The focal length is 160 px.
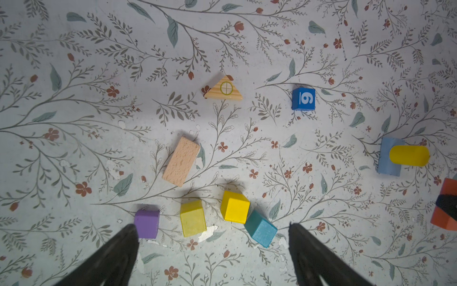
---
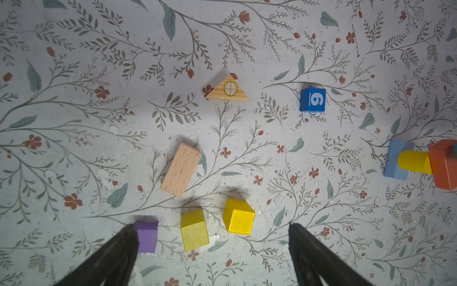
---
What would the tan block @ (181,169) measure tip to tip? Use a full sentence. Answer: From one end to the other, the tan block @ (181,169) is roughly 61 millimeters.
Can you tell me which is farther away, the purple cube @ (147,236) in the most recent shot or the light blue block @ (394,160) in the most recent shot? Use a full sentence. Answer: Measured from the camera, the farther of the purple cube @ (147,236) in the most recent shot and the light blue block @ (394,160) in the most recent shot is the light blue block.
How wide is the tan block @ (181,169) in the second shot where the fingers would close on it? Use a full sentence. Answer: The real width of the tan block @ (181,169) in the second shot is roughly 29 millimeters.
